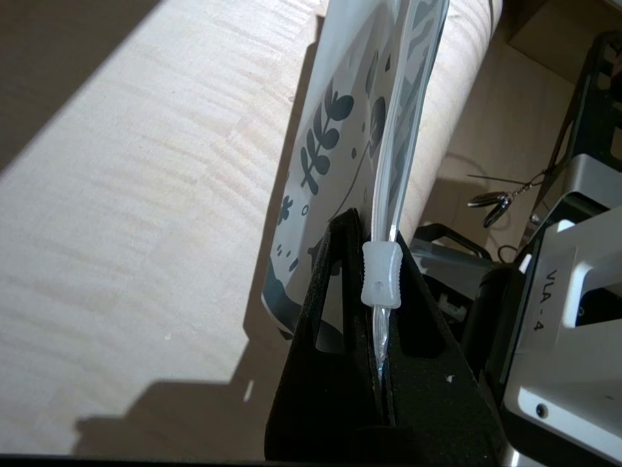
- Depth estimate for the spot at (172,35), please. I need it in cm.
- Estimated at 25.6 cm.
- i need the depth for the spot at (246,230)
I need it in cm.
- 23.0 cm.
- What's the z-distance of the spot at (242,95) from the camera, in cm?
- 25.7 cm from the camera.
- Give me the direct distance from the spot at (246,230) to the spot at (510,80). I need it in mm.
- Around 1324 mm, point to point.
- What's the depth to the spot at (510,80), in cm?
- Depth: 128.5 cm.
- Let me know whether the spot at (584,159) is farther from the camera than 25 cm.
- Yes
